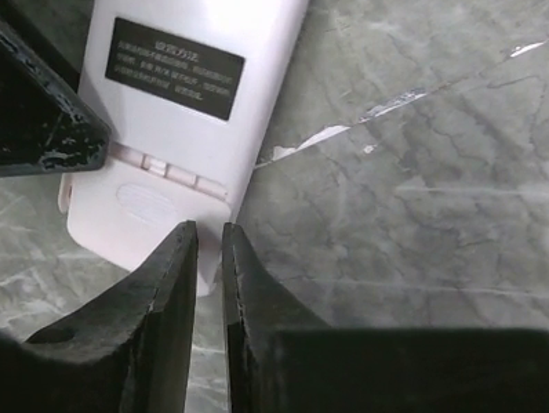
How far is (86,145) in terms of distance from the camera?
0.14 m

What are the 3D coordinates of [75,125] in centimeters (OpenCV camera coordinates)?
(-5.1, -2.1, 13.4)

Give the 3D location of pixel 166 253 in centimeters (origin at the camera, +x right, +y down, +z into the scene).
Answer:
(-2.4, 1.0, 11.9)

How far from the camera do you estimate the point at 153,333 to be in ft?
0.27

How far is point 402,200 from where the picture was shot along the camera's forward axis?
0.505 feet

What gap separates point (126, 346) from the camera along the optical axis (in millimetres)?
69

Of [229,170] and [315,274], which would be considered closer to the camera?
[229,170]

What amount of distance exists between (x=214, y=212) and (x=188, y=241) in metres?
0.02

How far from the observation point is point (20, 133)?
0.417ft

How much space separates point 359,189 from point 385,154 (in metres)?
0.01

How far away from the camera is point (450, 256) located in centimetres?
15.6

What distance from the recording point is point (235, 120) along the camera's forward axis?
0.14 meters

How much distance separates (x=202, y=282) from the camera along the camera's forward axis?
0.16 metres

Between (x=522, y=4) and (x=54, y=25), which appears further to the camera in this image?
(x=54, y=25)

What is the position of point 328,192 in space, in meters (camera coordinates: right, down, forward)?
(0.015, -0.004, 0.158)

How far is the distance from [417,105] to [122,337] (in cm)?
10.3

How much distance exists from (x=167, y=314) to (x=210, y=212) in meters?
0.06

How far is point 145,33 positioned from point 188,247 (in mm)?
55

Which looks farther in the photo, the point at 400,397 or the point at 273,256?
the point at 273,256

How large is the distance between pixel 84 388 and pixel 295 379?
22mm

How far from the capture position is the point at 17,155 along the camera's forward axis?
0.424 ft

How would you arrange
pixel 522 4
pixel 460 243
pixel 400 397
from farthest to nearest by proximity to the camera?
1. pixel 460 243
2. pixel 522 4
3. pixel 400 397

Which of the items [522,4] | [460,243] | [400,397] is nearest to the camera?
[400,397]
